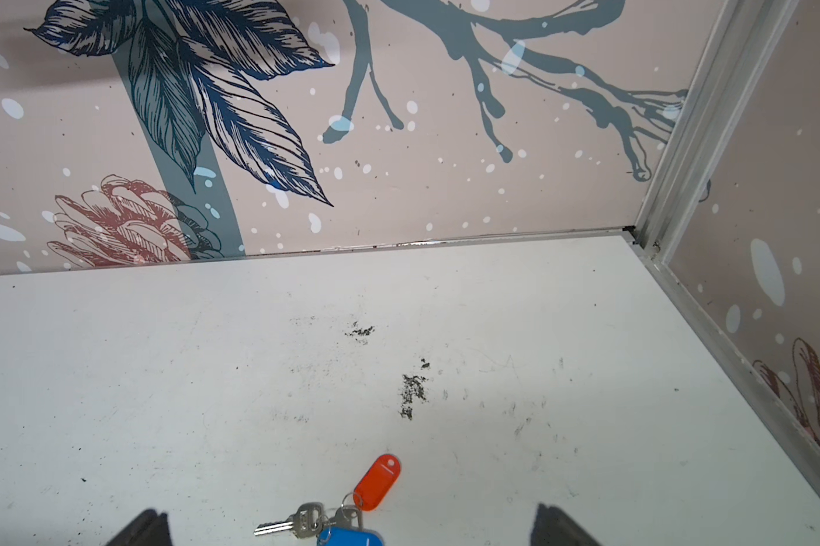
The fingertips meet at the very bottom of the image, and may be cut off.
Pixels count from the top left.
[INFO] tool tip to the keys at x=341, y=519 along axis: 13.9 centimeters
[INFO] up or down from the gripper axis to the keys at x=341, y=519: down
